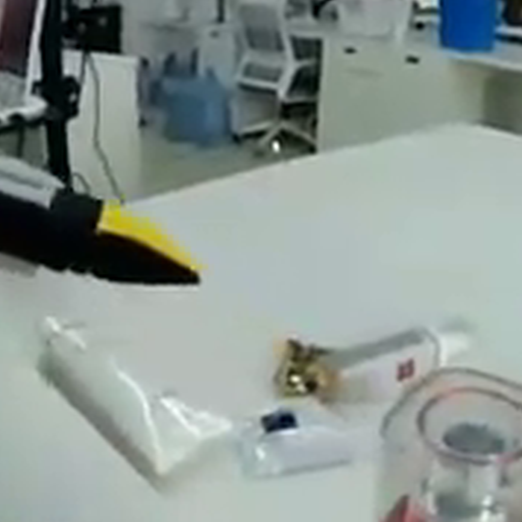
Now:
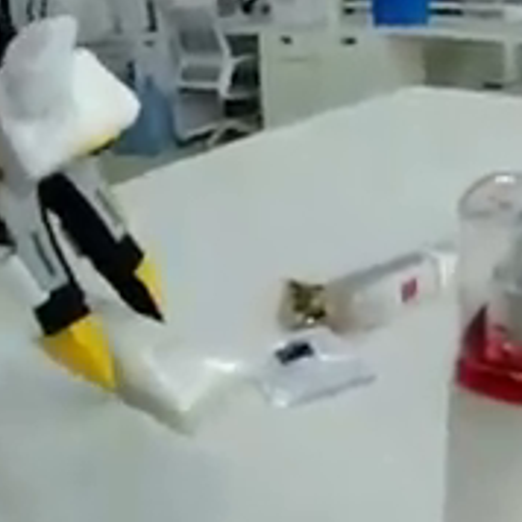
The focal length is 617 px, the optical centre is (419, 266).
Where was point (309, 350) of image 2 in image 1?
[293, 422]
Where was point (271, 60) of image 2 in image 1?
[332, 68]
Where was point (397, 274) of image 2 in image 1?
[394, 352]
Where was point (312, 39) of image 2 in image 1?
[375, 52]
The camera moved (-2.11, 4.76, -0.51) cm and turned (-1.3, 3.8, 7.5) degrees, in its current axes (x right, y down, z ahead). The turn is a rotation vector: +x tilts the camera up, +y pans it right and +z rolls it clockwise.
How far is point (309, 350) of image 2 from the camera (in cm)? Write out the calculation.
Same point in image 1: (293, 422)
Lens distortion: too large to triangulate
Depth by eye ≈ 37.3 cm
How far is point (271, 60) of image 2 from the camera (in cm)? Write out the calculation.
Same point in image 1: (332, 68)
Lens distortion: too large to triangulate
Depth by eye ≈ 300.1 cm
